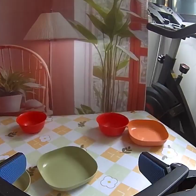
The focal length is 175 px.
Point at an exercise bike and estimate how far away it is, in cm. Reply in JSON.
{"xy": [179, 80], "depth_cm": 81.1}
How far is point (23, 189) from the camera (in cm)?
38.6
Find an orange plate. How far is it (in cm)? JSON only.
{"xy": [149, 135], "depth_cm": 61.5}
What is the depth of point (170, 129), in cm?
68.2
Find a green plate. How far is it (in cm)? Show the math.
Pixel: (67, 168)
Opposite edges: (42, 177), (93, 157)
Span in the image = sqrt((93 - 42)^2 + (177 - 157)^2) = 55 px
Physical span: about 14.8 cm
Distance = focal length * physical span / span in the image = 175 * 14.8 / 55 = 47.1 cm
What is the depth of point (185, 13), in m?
1.07
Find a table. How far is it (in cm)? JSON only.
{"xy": [179, 155], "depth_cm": 51.0}
